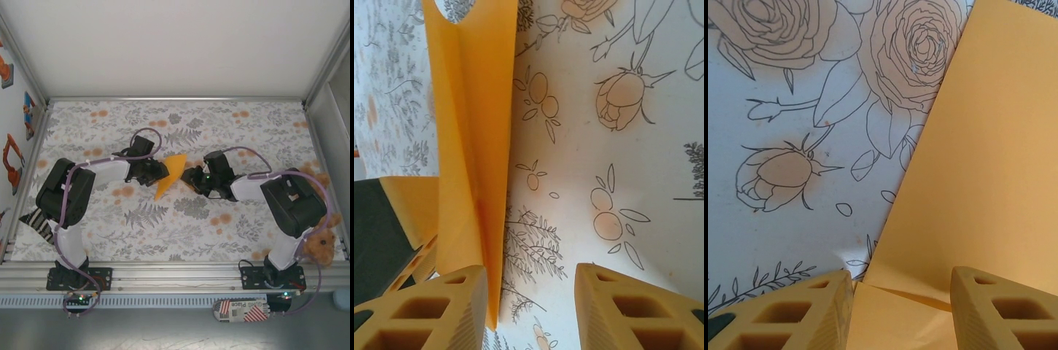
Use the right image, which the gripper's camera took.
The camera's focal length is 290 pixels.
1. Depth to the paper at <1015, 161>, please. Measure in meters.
0.109
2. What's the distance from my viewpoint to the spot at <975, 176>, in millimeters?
104
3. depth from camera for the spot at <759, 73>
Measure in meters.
0.068
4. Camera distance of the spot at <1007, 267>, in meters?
0.115
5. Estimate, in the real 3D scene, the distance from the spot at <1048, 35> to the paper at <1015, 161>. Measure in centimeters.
4.9
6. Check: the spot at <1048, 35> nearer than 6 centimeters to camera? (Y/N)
N
